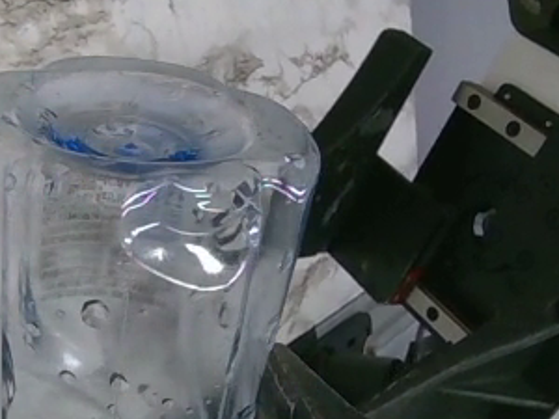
Camera distance of pixel (135, 198)? Round it.
11 centimetres from the camera.
closer one? pixel (267, 15) / pixel (81, 79)
The closer one is pixel (81, 79).
distance from camera to pixel (118, 390)? Round it.
Somewhere near 12 centimetres.
i need the depth for pixel (135, 40)
Round it.
45 centimetres from the camera.
Report the point-to-point distance between pixel (118, 390) and pixel (422, 200). Round it.
The distance is about 24 centimetres.
Estimate the distance between the camera and pixel (422, 200). Round it.
Estimated at 34 centimetres.
How far is pixel (12, 62) from me, looking through this camera? Round it.
Looks like 37 centimetres.
